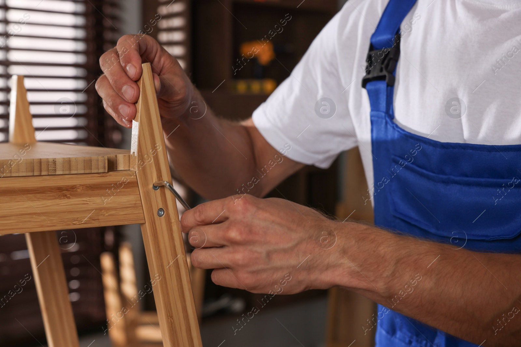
Q1. Using depth, how far is the black plastic buckle located at column 381, row 64 from the spot at pixel column 259, row 150?
[a] 9.8 inches [b] 17.6 inches
A1. a

Q2. Using depth, how far is the spot at pixel column 513, row 192 from the spot at pixel column 393, row 32?
[a] 6.0 inches [b] 3.6 inches [c] 2.2 inches [d] 10.1 inches
A2. d

Q3. how about the black plastic buckle, is it farther than 70 inches from the camera
[a] Yes [b] No
A3. b

Q4. the depth at the spot at pixel column 513, row 192?
[a] 7.0 inches [b] 14.2 inches [c] 28.8 inches
A4. c

Q5. Which one is deeper in the image, the spot at pixel column 393, row 32 or the spot at pixel column 4, row 226?
[a] the spot at pixel column 4, row 226 [b] the spot at pixel column 393, row 32
A5. b

Q6. Could you estimate how far the spot at pixel column 259, row 150 is from the camera?
[a] 21.1 inches [b] 11.3 inches [c] 72.9 inches [d] 39.2 inches
A6. d

